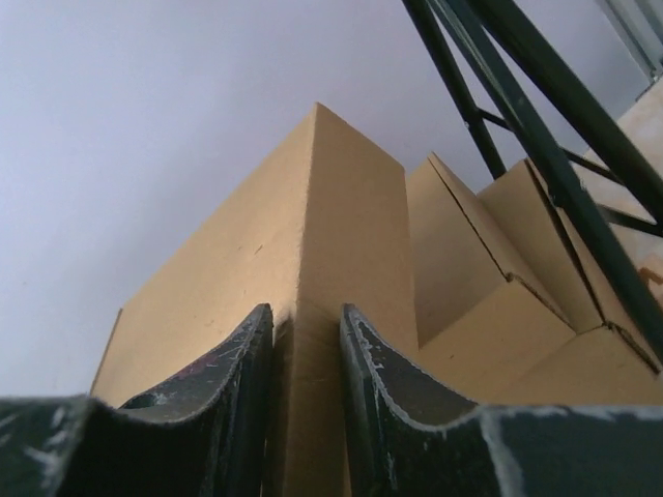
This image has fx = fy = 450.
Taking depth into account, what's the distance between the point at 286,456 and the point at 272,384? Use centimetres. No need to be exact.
2 cm
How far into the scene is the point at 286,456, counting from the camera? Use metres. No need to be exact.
0.10 m
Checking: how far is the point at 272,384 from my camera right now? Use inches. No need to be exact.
5 in
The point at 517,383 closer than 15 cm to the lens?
no
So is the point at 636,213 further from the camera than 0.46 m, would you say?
no
